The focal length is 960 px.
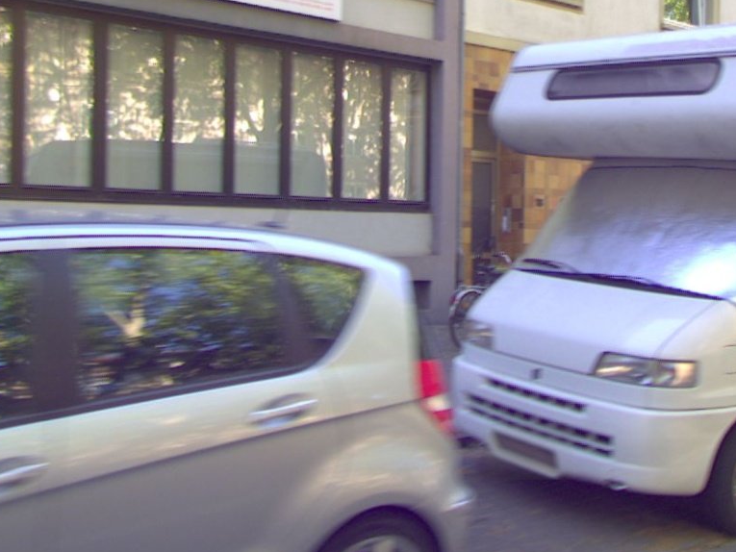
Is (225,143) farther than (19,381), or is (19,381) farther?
(225,143)

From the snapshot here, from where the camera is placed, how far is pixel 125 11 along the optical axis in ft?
34.4

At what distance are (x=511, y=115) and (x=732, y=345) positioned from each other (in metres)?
2.19

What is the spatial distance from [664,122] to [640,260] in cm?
82

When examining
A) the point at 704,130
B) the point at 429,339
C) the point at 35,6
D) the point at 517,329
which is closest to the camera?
the point at 429,339

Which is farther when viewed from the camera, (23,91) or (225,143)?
(225,143)

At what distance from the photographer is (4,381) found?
406 cm

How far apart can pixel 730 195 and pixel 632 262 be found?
744 millimetres

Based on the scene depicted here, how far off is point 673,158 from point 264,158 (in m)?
6.71

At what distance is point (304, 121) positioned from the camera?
12.1 meters

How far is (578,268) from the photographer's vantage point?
19.1ft

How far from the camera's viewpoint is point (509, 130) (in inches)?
250

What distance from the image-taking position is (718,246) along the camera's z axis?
5.41 meters

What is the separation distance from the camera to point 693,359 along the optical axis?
4.81 meters

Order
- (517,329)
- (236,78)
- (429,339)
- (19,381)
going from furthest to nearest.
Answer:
(236,78) > (517,329) > (19,381) > (429,339)

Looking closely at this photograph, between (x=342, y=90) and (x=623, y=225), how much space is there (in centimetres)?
688

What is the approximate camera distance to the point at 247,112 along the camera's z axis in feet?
38.3

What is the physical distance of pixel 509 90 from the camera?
249 inches

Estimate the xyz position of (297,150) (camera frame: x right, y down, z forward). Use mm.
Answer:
(-853, -1520, 12109)

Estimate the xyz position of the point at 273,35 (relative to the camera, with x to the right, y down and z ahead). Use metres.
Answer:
(-1.09, -2.77, 11.45)

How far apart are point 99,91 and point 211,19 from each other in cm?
149

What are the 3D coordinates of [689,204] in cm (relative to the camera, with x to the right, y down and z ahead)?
(201, -43, 576)

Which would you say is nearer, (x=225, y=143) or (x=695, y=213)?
(x=695, y=213)
